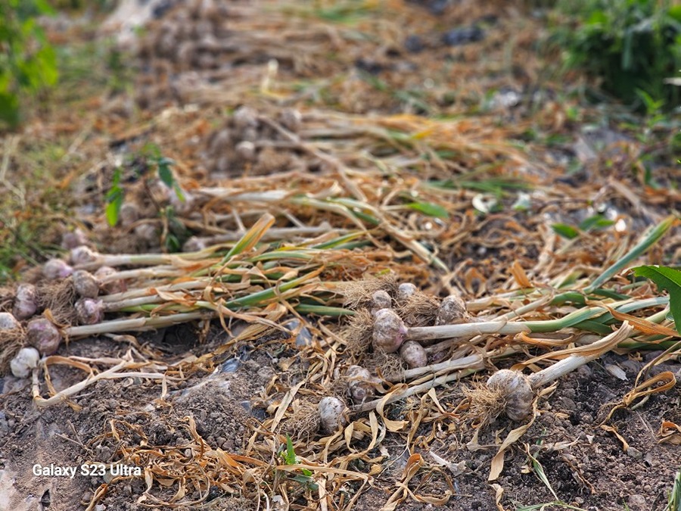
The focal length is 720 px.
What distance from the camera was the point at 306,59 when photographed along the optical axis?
16.0ft

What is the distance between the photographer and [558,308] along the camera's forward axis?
2.45m

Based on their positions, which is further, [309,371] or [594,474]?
[309,371]

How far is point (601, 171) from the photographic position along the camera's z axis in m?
3.62

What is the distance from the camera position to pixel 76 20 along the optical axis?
6195 millimetres

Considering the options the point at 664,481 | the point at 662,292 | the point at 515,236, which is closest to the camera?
the point at 664,481

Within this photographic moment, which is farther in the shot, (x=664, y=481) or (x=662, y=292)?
(x=662, y=292)

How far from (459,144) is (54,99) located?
278cm

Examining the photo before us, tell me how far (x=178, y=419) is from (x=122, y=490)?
270 mm

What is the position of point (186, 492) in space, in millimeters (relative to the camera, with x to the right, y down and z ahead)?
(-441, 679, 2053)

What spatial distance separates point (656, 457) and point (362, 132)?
2221 millimetres

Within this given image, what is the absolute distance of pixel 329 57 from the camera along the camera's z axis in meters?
4.97

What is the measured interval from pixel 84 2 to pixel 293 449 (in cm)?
569

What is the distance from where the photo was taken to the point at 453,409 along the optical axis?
2201mm

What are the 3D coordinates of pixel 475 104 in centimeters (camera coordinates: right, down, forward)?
(80, -89, 422)

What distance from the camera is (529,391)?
2.07m

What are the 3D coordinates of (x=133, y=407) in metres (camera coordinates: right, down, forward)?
(-0.67, 0.49, 2.31)

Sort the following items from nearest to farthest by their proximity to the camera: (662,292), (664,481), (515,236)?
(664,481) → (662,292) → (515,236)

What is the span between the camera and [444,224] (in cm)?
316

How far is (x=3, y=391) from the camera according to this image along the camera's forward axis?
8.07 feet

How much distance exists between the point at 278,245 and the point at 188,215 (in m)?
0.52

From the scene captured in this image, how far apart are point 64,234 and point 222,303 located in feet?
3.14

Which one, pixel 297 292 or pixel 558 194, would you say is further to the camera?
pixel 558 194
